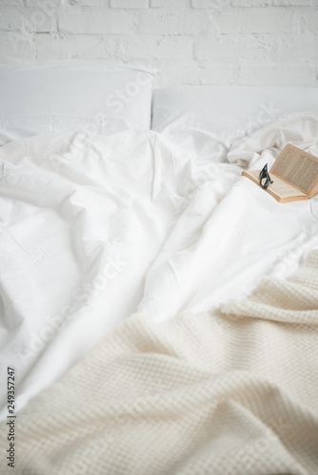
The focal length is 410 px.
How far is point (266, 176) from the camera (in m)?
1.33
